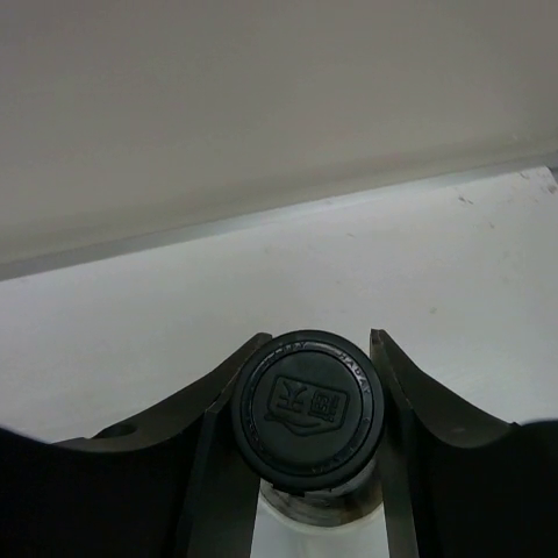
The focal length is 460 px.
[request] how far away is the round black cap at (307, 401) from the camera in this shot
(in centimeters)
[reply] 9.4 cm
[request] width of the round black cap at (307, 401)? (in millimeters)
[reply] 30 mm
